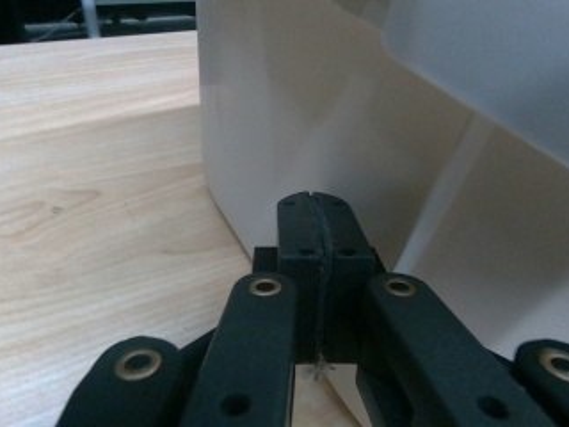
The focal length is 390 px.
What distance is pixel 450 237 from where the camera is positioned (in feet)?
0.264

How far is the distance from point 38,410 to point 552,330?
0.481ft

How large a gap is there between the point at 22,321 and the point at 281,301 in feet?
0.416

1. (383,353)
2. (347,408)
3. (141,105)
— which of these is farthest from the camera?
(141,105)

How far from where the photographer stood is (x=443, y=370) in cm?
5.4

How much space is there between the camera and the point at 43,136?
0.724 feet

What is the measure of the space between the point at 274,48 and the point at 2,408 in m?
0.141

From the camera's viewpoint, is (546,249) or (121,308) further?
(121,308)

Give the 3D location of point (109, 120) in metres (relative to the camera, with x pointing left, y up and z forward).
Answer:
(0.112, 0.060, 0.241)

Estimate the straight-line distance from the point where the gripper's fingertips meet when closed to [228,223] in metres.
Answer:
0.086

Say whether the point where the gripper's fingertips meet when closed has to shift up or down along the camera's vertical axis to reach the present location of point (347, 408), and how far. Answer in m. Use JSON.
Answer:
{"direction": "down", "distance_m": 0.062}

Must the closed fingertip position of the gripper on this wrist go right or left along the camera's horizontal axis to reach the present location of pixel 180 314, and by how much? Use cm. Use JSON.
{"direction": "left", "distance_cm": 4.9}

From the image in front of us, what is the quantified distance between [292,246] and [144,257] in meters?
0.110

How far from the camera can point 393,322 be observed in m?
0.064

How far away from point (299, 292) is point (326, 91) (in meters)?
0.047

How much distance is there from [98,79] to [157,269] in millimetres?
181

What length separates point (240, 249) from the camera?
0.181 meters

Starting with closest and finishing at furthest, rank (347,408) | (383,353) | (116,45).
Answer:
(383,353), (347,408), (116,45)

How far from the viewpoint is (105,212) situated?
0.187m

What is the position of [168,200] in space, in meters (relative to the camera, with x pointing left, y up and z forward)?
(0.061, 0.007, 0.198)

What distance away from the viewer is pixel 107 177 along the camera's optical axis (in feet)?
0.670

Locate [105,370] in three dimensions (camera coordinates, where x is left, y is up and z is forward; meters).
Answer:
(0.026, -0.023, 0.055)

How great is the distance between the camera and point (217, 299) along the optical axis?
0.161m

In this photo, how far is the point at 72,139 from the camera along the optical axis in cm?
22.3

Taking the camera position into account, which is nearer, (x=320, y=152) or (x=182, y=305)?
(x=320, y=152)

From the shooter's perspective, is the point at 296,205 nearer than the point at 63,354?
Yes

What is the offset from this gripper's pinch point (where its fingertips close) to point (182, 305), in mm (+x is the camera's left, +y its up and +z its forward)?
(49, -31, 45)
